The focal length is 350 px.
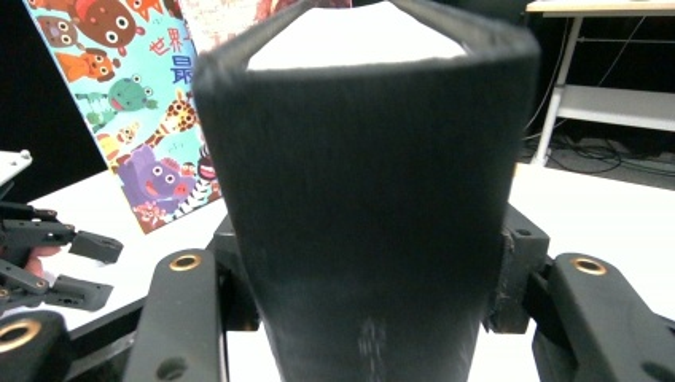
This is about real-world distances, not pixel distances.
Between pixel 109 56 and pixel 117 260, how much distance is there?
0.598 ft

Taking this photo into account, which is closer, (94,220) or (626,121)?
(94,220)

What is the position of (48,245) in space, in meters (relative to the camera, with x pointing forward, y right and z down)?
(0.291, -0.245, 0.047)

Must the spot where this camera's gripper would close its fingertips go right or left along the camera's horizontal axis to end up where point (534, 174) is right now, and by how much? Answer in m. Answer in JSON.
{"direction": "right", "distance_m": 0.228}

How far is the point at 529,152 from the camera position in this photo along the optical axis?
6.069ft

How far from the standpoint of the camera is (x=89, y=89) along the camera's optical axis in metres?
0.301

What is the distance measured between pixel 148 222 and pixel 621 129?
224.1 centimetres

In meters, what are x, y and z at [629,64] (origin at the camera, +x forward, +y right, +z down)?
(1.487, 1.268, -0.547)

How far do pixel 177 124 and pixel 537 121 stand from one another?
6.185ft

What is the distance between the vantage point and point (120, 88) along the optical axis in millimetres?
316

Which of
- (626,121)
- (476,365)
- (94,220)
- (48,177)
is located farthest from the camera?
(626,121)

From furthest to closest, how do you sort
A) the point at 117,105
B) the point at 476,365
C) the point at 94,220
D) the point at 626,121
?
the point at 626,121 → the point at 94,220 → the point at 117,105 → the point at 476,365

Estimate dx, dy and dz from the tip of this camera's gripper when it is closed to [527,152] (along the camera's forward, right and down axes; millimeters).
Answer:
(1739, 1018, -215)

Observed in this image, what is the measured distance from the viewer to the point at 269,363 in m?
0.235

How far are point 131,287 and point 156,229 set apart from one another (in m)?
0.084

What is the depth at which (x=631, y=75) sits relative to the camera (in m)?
1.498

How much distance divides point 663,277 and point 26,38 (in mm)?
1355

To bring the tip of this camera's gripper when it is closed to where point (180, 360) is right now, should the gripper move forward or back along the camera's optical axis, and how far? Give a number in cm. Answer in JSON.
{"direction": "back", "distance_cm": 6.4}

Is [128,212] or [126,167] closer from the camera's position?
[126,167]

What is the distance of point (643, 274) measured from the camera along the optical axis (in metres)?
0.273

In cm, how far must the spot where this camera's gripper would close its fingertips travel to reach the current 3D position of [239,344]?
18.9

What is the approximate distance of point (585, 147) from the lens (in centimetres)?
188.6

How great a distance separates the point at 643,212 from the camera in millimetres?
336

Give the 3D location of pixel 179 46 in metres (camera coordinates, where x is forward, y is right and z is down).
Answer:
(0.342, -0.157, -0.143)

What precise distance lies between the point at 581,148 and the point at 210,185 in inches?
82.26

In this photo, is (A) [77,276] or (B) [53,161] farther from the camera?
(B) [53,161]

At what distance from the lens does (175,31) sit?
1.105ft
